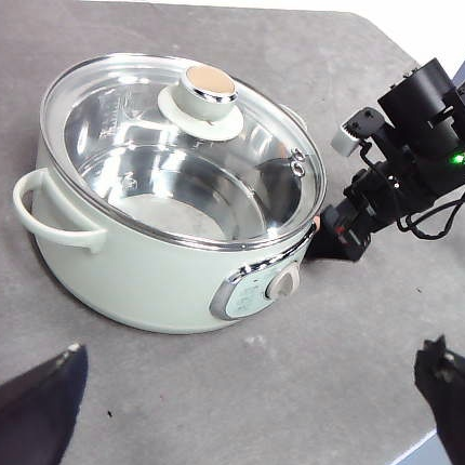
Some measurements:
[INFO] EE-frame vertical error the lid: up: 3.4 centimetres
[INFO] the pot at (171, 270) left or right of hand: left
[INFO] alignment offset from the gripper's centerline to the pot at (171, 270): left: 6.1 centimetres; down: 6.1 centimetres
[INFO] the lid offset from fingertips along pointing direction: 26.9 centimetres
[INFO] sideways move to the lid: left: 4.3 centimetres
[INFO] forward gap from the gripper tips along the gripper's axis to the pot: 21.8 centimetres
